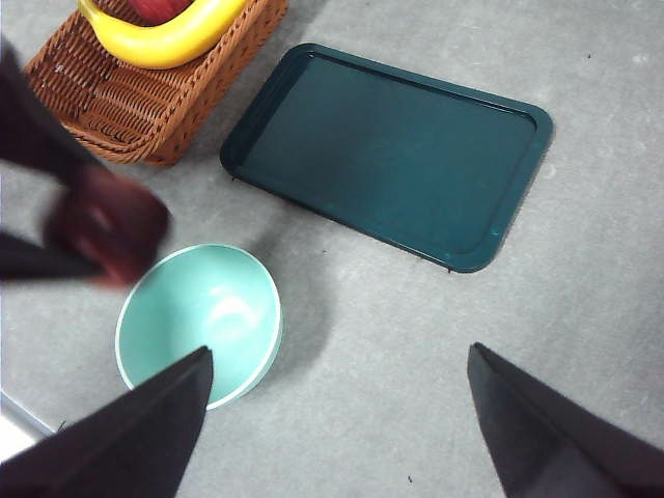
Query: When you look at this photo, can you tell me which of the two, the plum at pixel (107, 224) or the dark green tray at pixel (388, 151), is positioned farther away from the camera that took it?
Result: The dark green tray.
